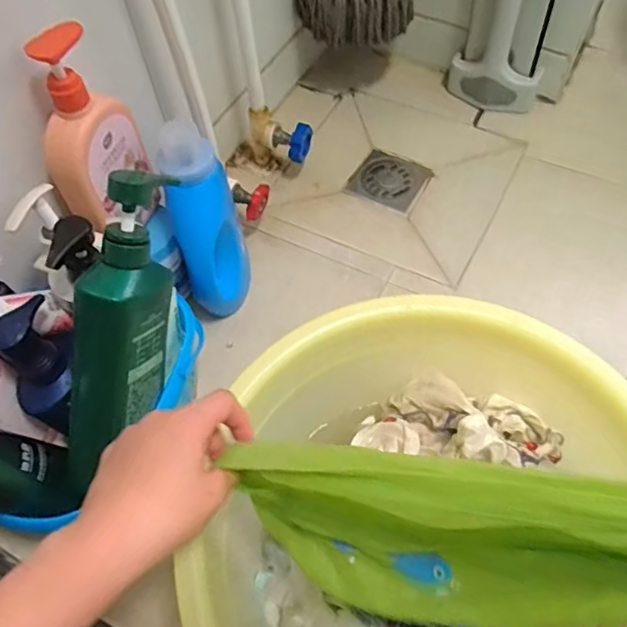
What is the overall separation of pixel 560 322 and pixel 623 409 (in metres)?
0.256

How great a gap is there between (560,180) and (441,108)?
22.7 centimetres

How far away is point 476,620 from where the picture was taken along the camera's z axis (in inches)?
12.72

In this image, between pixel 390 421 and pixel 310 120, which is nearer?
pixel 390 421

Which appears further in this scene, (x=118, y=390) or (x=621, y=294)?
(x=621, y=294)

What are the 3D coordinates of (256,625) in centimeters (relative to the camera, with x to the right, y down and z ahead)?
(-4.7, 25.7, 47.0)

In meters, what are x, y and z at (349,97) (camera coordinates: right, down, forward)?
(0.059, -0.358, 0.942)

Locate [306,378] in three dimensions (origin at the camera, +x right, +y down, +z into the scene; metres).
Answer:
(-0.007, 0.059, 0.523)

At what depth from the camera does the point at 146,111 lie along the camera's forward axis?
2.132 feet

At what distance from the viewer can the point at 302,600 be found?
0.480 m

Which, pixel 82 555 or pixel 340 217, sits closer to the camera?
pixel 82 555

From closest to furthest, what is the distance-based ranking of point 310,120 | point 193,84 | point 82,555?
point 82,555 < point 193,84 < point 310,120

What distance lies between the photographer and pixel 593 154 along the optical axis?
839 millimetres

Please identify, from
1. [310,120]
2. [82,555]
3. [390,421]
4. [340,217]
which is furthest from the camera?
[310,120]

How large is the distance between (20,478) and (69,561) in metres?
0.206

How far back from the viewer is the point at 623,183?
808 mm

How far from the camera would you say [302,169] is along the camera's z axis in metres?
0.856

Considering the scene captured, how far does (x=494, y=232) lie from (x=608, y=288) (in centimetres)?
15.8

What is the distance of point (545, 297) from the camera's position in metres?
0.712

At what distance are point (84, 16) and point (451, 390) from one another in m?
0.493

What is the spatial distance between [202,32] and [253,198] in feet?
0.685

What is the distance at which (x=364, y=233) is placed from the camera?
0.790 meters

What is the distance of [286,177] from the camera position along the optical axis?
84.6 centimetres
